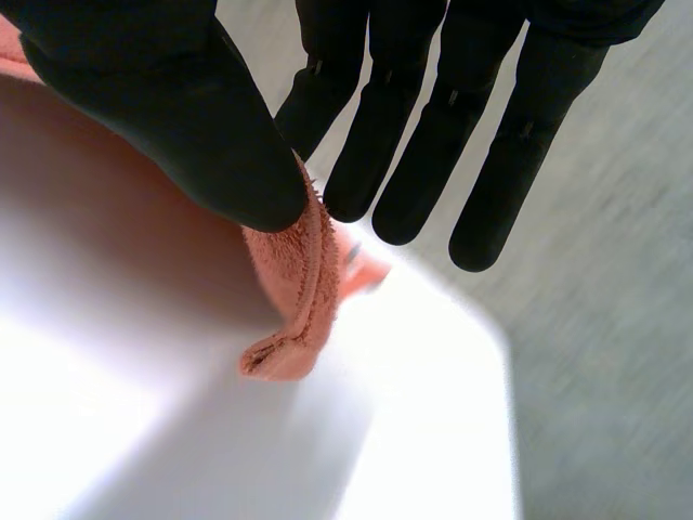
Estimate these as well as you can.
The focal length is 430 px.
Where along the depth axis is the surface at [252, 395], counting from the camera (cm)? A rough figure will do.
25 cm
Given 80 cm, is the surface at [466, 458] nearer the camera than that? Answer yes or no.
yes
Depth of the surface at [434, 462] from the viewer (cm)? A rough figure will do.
31 cm
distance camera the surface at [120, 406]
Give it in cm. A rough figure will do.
20 cm
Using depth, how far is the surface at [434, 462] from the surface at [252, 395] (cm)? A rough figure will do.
15 cm
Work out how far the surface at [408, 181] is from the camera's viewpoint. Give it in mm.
129 mm
